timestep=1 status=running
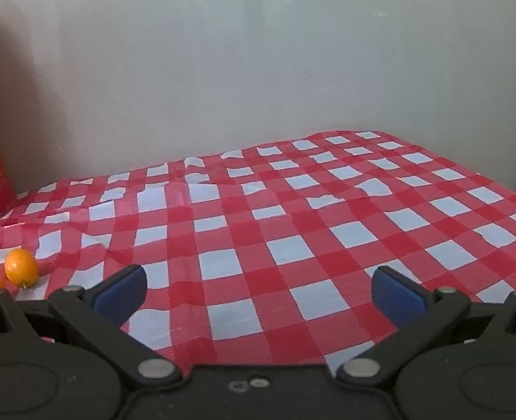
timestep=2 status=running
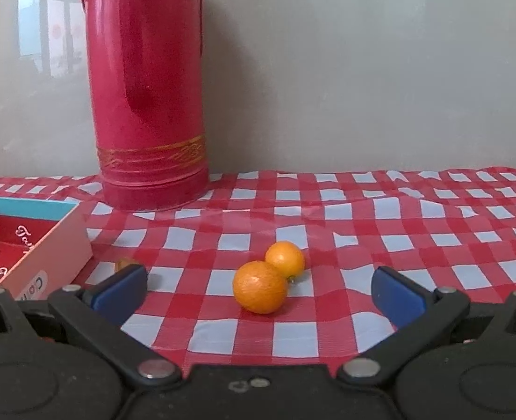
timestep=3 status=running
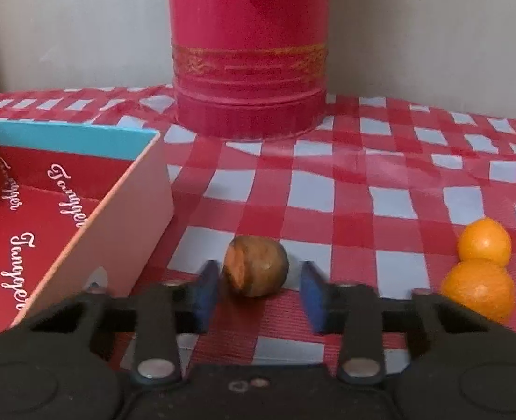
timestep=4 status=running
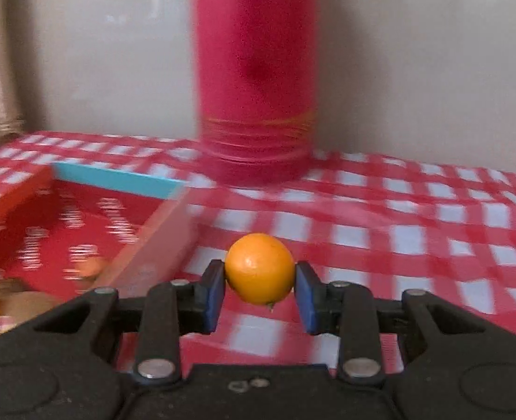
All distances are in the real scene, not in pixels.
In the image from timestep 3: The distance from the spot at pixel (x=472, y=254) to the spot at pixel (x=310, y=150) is 15 cm.
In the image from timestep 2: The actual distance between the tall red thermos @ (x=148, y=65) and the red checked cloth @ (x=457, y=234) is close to 37 cm.
